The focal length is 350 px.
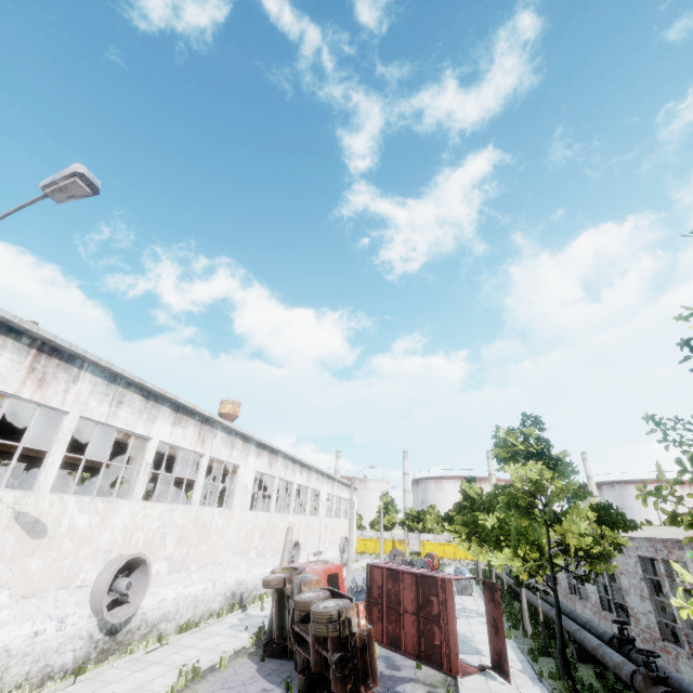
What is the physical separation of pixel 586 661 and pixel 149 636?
18.7 m

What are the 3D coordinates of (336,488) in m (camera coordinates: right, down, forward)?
(-1.30, 18.03, 43.88)

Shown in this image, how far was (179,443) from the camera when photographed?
17328 mm

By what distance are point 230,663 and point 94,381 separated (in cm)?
1195

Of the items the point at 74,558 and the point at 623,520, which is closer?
the point at 74,558

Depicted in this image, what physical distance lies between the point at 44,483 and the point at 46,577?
2.97m

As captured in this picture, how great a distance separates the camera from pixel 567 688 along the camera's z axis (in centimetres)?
1161

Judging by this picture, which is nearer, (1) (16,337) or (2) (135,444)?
(1) (16,337)

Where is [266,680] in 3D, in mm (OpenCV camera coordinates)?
(-2758, 11576, 12008)

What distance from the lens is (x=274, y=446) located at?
87.6 feet

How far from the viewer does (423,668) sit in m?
13.7

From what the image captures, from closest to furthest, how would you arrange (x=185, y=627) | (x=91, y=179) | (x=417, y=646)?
1. (x=91, y=179)
2. (x=417, y=646)
3. (x=185, y=627)

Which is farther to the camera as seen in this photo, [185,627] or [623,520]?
[185,627]

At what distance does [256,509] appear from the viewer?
54.2 meters

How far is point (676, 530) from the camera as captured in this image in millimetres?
18094

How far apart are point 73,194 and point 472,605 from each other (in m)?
32.2

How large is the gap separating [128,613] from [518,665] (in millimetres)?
15862

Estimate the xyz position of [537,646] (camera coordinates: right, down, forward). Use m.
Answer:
(9.00, 14.15, 16.31)

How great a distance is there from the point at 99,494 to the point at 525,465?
107 ft

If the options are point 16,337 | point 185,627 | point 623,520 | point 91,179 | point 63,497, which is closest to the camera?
point 91,179

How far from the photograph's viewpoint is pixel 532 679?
13195 mm

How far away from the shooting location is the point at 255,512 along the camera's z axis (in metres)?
24.1

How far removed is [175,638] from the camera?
50.4 feet
